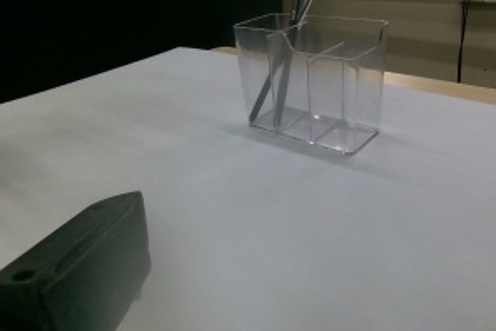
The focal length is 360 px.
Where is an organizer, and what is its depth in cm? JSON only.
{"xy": [314, 81], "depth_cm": 29.9}
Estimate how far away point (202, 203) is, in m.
0.28
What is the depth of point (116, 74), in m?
0.58
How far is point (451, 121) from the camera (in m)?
0.36
